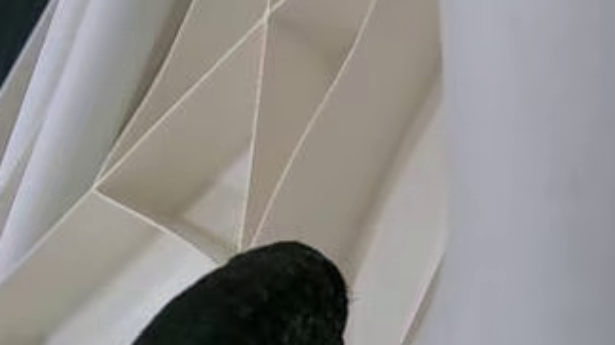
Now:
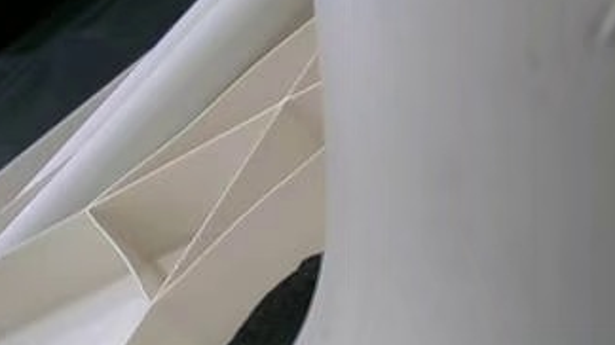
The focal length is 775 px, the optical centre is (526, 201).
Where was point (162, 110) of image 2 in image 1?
[111, 53]
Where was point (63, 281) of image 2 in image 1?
[96, 264]
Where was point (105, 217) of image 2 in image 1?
[115, 190]
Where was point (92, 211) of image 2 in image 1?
[100, 189]
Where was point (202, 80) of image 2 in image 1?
[139, 5]
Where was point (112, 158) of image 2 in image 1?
[82, 121]
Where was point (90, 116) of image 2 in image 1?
[25, 78]
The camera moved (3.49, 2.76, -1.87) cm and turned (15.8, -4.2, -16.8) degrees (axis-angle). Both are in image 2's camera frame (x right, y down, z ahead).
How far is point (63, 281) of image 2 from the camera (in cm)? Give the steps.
In image 1: (96, 264)
Lens distortion: small
Without the rotation = (96, 264) rotated by (-15.8, 4.2, 16.8) degrees = (121, 357)
Shift in y = 357 - 281 = 76 px
Pixels from centre = 357 - 201 = 156 px
Depth = (focal length · move down - pixels from centre · move ahead) / shift = (775 · 2.76 - 156 · (-1.87)) / 76 = (2139 - (-291.72)) / 76 = 2430.72 / 76 = 32.0 cm
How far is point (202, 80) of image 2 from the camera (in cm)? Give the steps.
In image 1: (139, 5)
Lens distortion: small
Without the rotation = (139, 5) rotated by (-15.8, 4.2, 16.8) degrees = (260, 135)
Shift in x = 260 - 202 = 58 px
Pixels from centre = 260 - 526 = -266 px
Depth = (focal length · move right - pixels from centre · move ahead) / shift = (775 · 3.49 - (-266) · (-1.87)) / 58 = (2704.75 - 497.42) / 58 = 2207.33 / 58 = 38.1 cm
